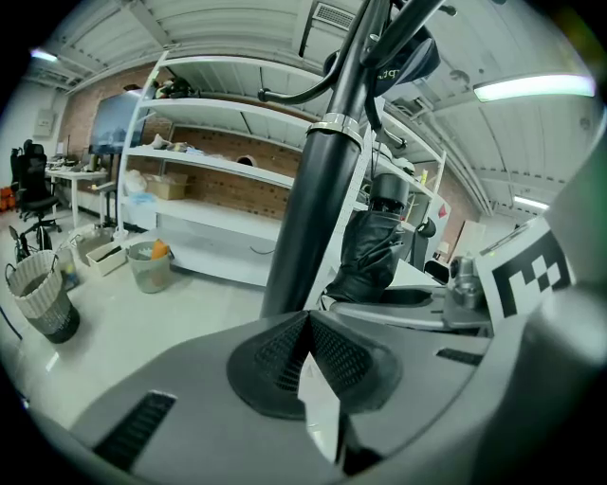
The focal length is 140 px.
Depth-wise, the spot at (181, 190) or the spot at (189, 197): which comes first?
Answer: The spot at (181, 190)
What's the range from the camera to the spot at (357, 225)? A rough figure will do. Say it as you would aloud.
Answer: Fifteen centimetres
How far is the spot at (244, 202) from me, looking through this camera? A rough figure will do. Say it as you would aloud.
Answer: One hundred fifty centimetres
